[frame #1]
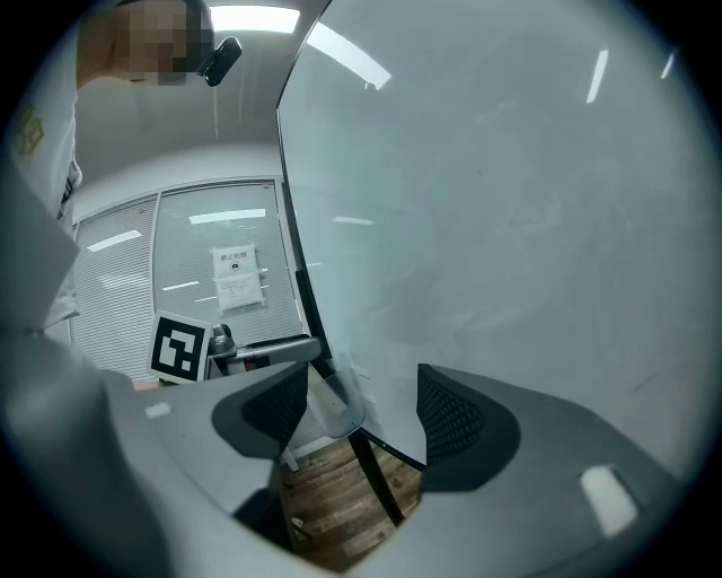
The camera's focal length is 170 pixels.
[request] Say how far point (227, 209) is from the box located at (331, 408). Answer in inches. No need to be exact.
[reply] 63in.
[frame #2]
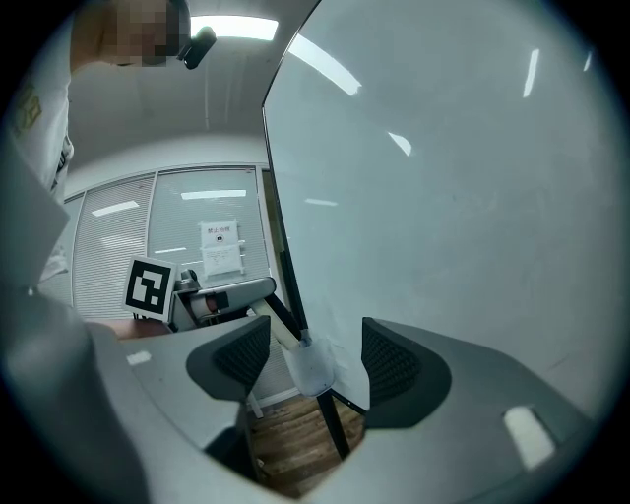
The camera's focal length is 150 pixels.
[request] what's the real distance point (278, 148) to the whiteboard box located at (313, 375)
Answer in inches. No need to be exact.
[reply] 18in.
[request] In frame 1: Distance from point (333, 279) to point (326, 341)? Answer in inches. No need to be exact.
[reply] 5in.
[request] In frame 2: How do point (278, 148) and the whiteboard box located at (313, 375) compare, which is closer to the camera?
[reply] The whiteboard box located at (313, 375).
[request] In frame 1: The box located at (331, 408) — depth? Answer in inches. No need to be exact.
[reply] 8in.
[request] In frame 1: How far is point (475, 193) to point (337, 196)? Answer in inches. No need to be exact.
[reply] 6in.
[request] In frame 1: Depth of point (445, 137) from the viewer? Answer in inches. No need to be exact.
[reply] 3in.
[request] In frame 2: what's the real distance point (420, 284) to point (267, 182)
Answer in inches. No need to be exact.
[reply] 66in.
